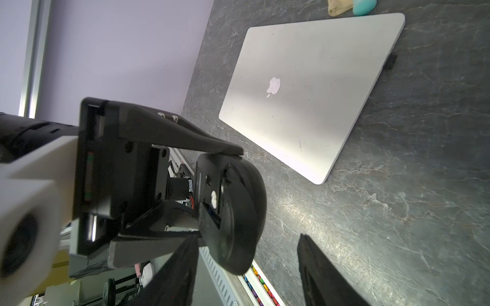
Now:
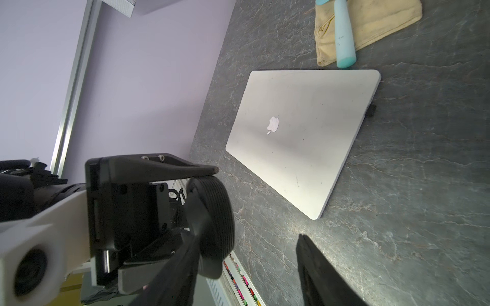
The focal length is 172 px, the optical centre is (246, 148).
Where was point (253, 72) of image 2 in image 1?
[250, 29]
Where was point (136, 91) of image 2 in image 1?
[115, 51]
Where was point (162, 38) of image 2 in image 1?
out of view
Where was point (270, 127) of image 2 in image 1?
[270, 89]
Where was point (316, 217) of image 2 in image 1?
[320, 182]
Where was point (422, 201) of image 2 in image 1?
[442, 158]
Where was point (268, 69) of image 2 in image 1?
[269, 25]
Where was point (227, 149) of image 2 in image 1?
[220, 118]
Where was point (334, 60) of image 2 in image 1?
[349, 7]
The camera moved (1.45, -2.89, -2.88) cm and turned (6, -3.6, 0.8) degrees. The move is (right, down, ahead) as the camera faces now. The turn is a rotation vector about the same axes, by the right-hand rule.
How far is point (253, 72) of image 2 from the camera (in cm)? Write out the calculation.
Match in image 1: (250, 29)
Lens distortion: small, but non-square pixels can throw off triangulation
Depth by eye ≈ 44.6 cm
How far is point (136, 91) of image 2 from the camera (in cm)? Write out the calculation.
Match in image 1: (115, 51)
Lens distortion: small, but non-square pixels can throw off triangulation
Depth by eye ≈ 59.6 cm
